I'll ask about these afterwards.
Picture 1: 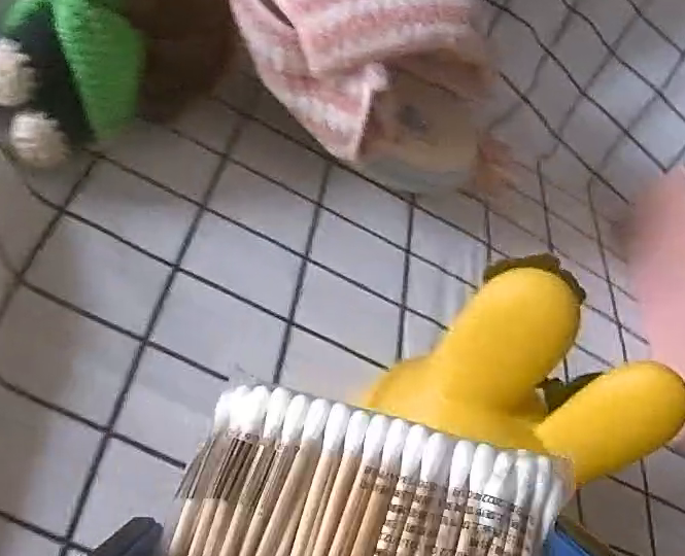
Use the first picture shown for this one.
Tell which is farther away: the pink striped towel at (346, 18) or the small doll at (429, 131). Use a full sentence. Between the small doll at (429, 131) and the pink striped towel at (346, 18), the one that lies farther from the camera is the small doll.
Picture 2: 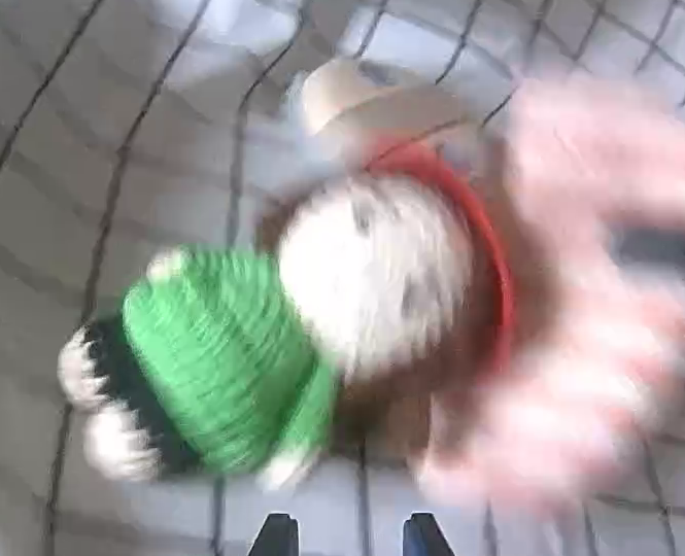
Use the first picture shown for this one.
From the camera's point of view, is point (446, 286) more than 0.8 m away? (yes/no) no
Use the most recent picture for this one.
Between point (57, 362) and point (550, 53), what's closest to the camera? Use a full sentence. Of point (57, 362) and point (550, 53), the camera is closer to point (57, 362).
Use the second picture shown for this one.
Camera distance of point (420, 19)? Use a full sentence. Along the camera's viewing axis, point (420, 19) is 0.397 m out.
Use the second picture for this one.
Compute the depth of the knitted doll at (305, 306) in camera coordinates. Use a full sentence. Along the camera's viewing axis, the knitted doll at (305, 306) is 0.205 m out.
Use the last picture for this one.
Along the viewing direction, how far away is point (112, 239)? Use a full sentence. The depth at point (112, 239) is 0.258 m.
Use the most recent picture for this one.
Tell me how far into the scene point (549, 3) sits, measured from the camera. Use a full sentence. By my estimate, point (549, 3) is 0.426 m from the camera.
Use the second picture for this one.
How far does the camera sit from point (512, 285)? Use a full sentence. Along the camera's viewing axis, point (512, 285) is 0.212 m out.
